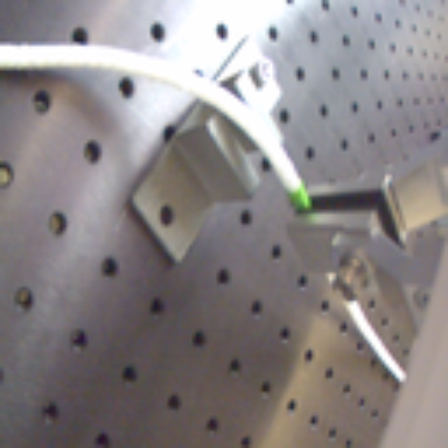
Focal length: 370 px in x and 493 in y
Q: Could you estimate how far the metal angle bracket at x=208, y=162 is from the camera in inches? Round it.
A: ~6 in
